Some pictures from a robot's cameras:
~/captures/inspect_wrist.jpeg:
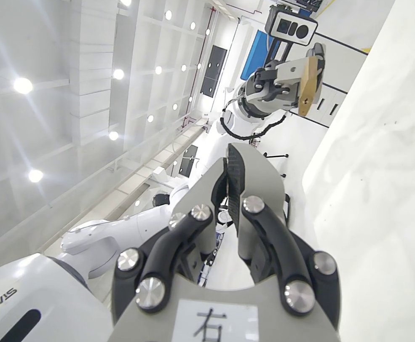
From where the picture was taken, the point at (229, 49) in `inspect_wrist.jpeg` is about 5.4 m away.
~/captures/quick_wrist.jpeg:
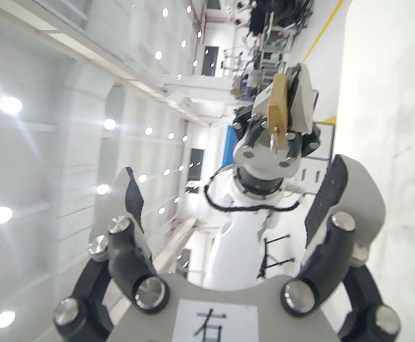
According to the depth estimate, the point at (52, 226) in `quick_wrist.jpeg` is 3.4 m from the camera.
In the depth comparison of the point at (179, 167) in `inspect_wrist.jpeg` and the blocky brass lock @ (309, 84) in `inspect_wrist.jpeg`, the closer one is the blocky brass lock @ (309, 84) in `inspect_wrist.jpeg`.
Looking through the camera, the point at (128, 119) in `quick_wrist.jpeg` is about 4.6 m away.
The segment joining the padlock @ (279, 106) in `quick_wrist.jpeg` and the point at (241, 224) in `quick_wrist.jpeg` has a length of 0.2 m.
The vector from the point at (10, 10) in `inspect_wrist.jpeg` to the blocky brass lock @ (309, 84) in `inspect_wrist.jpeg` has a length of 3.8 m.
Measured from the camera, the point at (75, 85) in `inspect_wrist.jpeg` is 3.3 m away.
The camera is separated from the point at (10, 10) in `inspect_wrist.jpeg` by 2.2 m.
